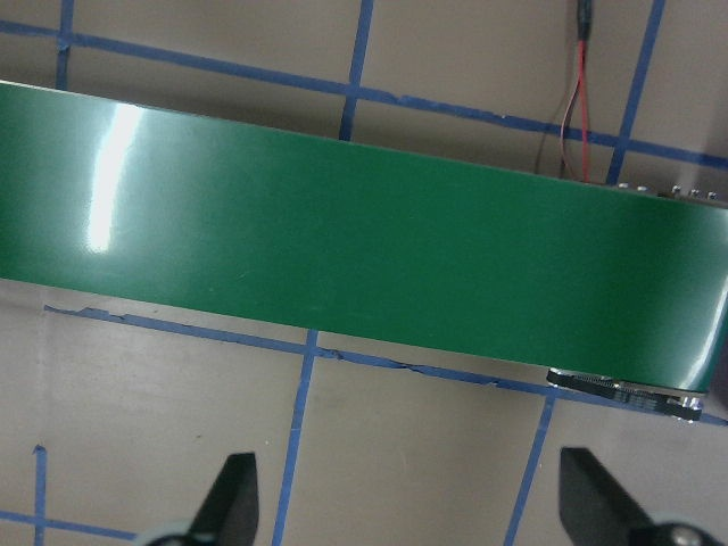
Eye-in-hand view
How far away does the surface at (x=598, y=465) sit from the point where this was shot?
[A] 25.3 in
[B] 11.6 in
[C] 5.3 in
C
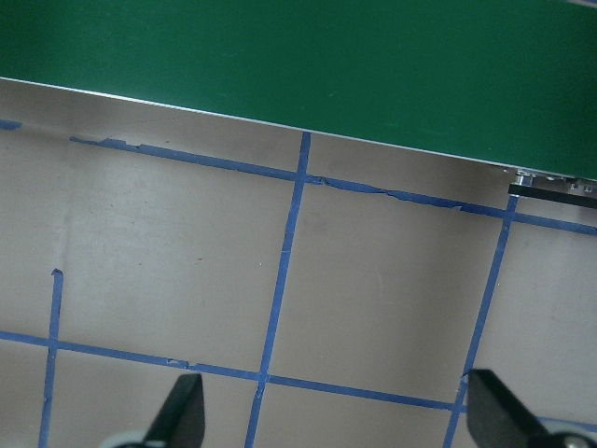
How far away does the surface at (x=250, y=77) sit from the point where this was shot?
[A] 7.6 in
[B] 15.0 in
B
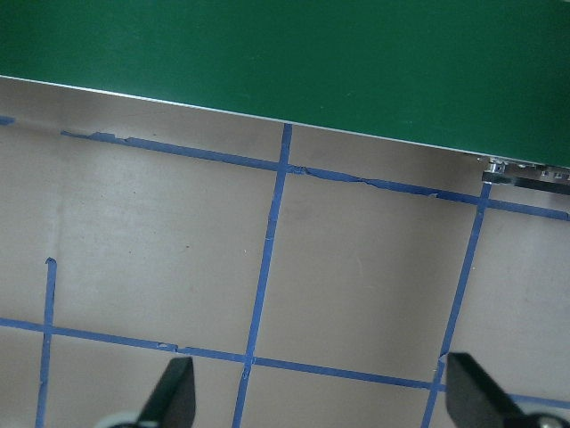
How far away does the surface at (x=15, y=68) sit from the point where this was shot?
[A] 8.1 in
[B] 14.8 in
B
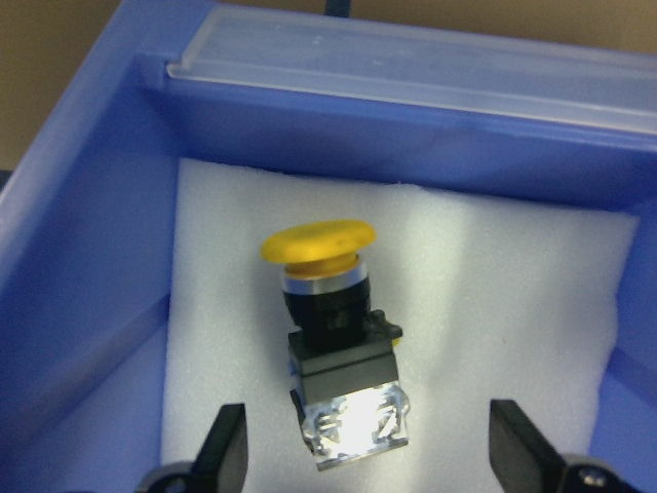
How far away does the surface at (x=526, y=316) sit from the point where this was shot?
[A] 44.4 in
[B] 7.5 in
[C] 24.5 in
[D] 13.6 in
B
